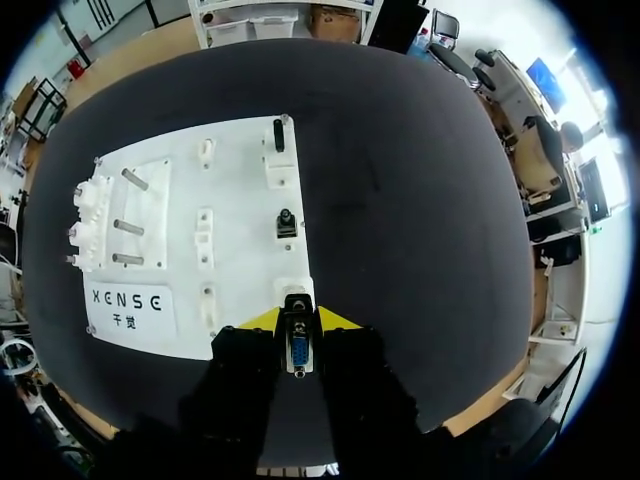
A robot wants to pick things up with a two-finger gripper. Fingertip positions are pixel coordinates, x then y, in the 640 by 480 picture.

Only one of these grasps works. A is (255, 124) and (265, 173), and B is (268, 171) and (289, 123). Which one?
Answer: B

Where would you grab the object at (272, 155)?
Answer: [[254, 146], [302, 147]]

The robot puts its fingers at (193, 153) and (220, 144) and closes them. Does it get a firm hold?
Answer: Yes

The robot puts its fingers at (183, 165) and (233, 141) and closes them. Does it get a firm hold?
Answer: Yes

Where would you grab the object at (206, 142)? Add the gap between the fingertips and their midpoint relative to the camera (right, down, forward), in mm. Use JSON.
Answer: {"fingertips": [[191, 156], [223, 144]], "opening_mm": 38, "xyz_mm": [-108, -89, 195]}

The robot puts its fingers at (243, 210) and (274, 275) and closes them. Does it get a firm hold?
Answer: No

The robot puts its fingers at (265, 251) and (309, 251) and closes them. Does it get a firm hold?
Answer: No

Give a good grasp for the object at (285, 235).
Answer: [[265, 227], [308, 226]]

